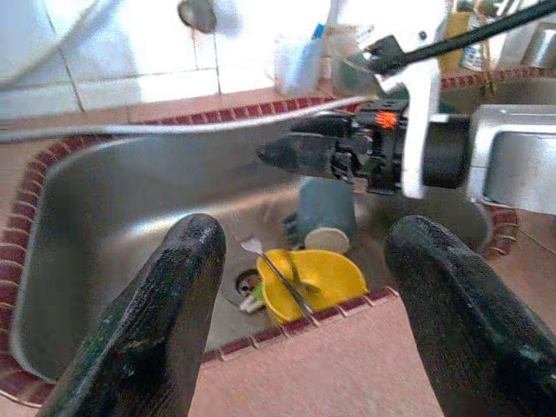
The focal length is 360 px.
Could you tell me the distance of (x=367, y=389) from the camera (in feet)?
0.587

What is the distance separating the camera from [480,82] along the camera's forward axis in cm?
61.4

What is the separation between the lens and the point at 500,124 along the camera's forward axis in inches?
7.33

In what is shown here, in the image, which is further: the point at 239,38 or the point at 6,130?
the point at 239,38

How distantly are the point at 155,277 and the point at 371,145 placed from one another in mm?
180

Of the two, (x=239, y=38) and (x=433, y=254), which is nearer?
(x=433, y=254)

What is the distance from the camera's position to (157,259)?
7.6 cm

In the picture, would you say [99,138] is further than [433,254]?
Yes

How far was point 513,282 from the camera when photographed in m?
0.235

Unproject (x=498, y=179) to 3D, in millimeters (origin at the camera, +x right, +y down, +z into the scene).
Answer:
(121, -15, 193)

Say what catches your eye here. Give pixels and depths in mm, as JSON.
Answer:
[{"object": "yellow bowl", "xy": [312, 279], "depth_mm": 400}, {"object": "grey cup", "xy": [324, 213], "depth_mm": 445}]

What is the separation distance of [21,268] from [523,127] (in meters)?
0.334

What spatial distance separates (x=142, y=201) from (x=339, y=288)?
278 mm

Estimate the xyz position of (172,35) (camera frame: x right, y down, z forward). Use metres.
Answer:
(-0.140, -0.222, 0.455)

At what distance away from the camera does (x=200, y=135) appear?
17.75 inches

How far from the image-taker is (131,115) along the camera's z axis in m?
0.459

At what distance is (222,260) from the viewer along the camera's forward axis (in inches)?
4.04

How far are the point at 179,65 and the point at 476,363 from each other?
1.653 ft
